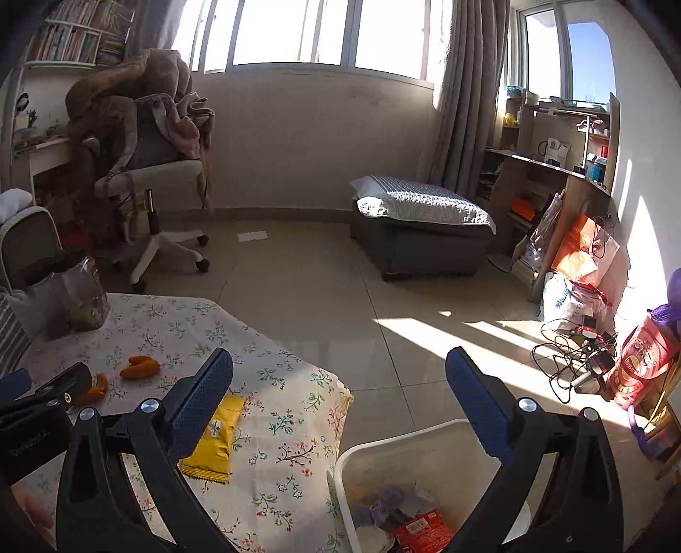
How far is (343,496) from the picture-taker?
21.4cm

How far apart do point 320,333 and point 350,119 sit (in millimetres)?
1363

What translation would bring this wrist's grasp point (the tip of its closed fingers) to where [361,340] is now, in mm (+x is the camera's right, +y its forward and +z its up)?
(65, 691, -160)

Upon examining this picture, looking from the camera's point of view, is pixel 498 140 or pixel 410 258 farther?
pixel 498 140

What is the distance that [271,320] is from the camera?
859mm

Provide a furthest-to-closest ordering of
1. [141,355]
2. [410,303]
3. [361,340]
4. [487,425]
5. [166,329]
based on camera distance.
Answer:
[410,303] → [361,340] → [166,329] → [141,355] → [487,425]

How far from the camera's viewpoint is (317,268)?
1.21 m

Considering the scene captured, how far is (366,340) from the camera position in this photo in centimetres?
82.3

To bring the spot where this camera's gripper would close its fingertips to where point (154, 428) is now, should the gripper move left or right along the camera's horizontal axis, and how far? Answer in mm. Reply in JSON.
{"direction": "left", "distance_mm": 56}

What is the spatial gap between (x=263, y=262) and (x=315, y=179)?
76.1cm

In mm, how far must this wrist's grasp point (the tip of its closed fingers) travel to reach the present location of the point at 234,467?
232

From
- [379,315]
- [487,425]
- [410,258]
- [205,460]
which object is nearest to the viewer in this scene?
[487,425]

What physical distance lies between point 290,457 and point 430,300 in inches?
36.25

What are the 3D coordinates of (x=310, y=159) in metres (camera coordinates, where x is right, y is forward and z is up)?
(-0.199, 1.584, 0.772)

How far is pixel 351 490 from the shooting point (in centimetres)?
35.1

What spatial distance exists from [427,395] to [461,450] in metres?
0.34

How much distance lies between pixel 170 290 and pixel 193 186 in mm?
994

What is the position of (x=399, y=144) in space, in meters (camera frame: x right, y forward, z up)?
(0.397, 1.573, 0.899)

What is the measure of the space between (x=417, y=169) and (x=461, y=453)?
1591 millimetres

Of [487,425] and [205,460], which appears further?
[205,460]

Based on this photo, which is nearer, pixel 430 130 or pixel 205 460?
pixel 205 460

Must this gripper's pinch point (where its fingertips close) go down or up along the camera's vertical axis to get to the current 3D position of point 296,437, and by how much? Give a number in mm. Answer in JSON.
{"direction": "down", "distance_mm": 151}

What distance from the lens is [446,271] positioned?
3.953 feet

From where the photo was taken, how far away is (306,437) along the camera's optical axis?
0.878 feet

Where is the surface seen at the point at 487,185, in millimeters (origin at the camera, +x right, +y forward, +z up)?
(956, 1440, 602)

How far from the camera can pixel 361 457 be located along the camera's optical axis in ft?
0.89

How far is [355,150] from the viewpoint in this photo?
62.12 inches
